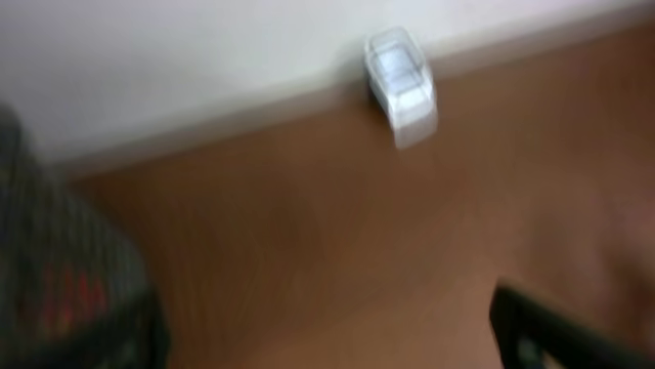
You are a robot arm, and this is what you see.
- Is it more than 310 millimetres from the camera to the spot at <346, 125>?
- yes
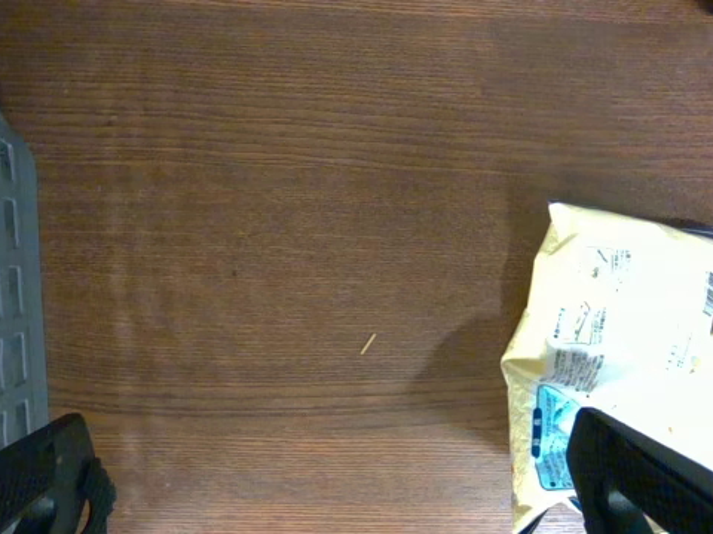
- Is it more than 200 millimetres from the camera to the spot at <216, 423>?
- yes
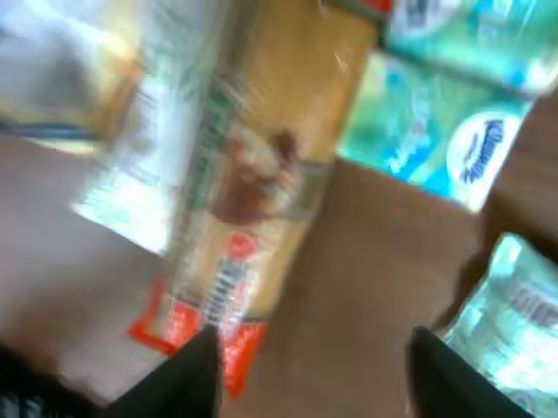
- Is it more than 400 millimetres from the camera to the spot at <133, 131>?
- no
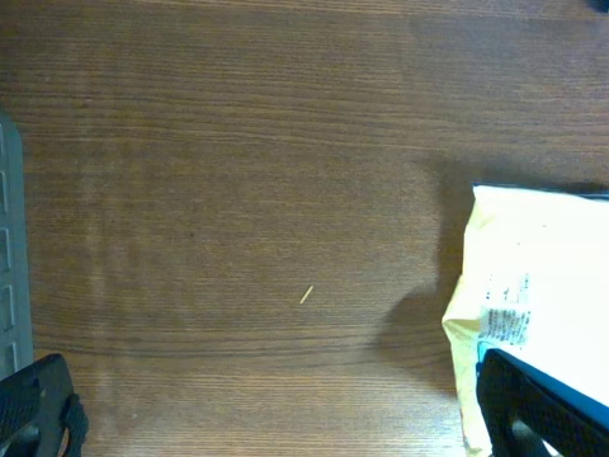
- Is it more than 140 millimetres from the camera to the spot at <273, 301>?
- yes
